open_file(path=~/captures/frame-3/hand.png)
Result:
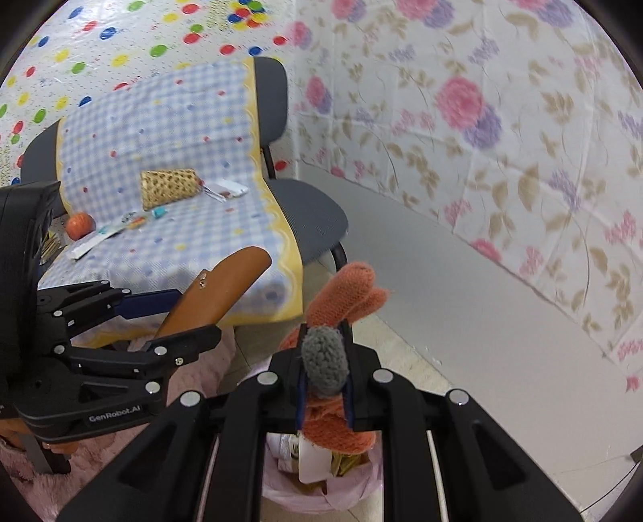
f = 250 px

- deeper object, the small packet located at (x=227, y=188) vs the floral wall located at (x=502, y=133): small packet
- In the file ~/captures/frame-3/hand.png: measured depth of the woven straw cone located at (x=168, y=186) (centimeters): 44.7
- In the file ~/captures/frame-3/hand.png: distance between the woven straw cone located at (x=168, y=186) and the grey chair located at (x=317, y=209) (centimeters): 34.1
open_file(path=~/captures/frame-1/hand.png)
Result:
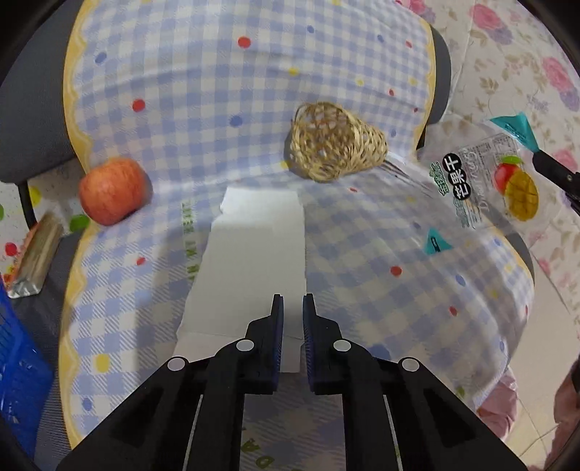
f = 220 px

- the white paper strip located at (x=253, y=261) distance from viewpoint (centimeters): 15.6
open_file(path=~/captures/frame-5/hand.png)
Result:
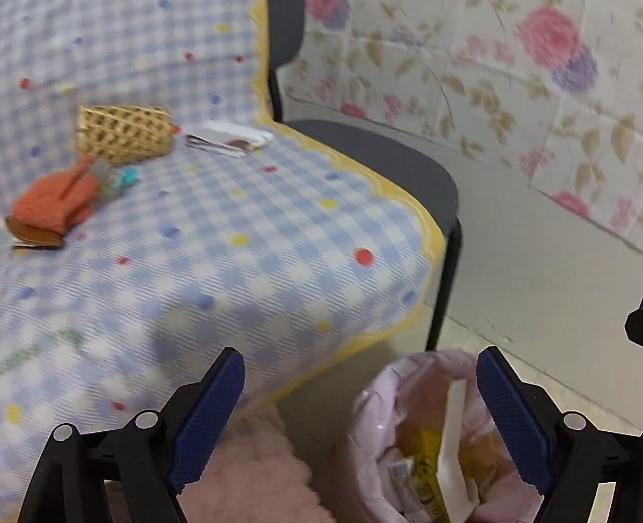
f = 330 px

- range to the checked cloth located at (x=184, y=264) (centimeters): 22.6
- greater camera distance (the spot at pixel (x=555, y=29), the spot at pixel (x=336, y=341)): spot at pixel (x=555, y=29)
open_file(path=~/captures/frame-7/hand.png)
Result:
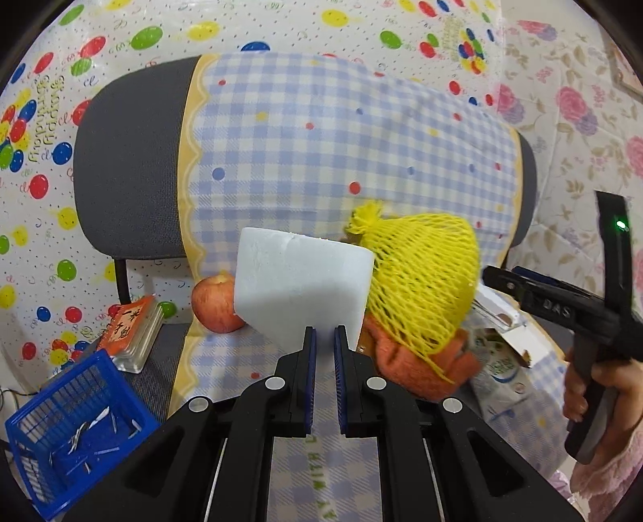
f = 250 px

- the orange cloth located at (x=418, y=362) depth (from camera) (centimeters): 20.6
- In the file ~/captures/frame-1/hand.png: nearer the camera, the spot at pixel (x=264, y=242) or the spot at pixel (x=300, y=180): spot at pixel (x=264, y=242)
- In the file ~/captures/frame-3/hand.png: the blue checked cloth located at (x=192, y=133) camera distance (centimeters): 46.5
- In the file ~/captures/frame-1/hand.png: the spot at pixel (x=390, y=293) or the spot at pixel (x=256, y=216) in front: spot at pixel (x=390, y=293)
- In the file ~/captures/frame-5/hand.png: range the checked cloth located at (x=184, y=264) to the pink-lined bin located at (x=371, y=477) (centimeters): 27.1
